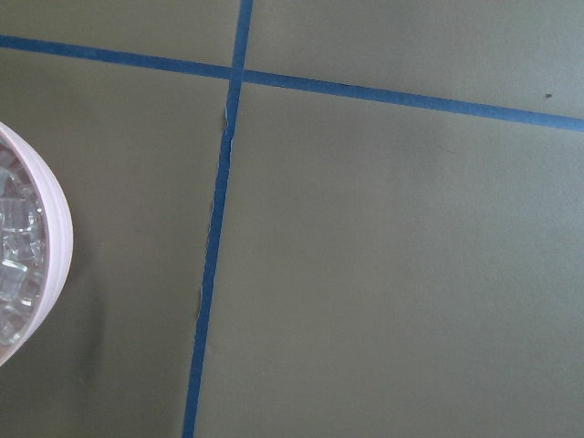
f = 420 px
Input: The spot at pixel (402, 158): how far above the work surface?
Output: Its height is 0.0cm.
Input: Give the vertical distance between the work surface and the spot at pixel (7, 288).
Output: It's 5.9cm up.
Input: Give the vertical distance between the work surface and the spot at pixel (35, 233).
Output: It's 4.8cm up.
